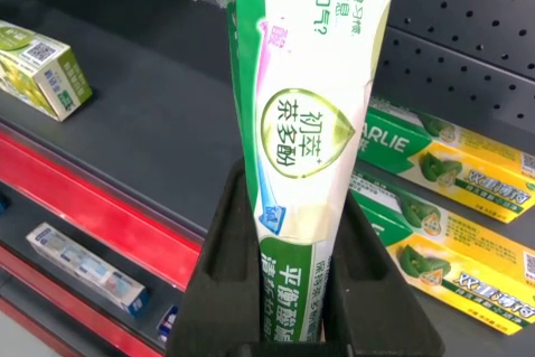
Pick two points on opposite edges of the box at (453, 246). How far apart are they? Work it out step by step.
True size ≈ 5.5 cm
Edge pixels: (431, 295), (466, 220)
Size in pixels = √((466 − 431)² + (295 − 220)²) = 83 px
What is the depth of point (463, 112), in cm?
39.2
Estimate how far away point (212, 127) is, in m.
0.325
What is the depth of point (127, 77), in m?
0.355
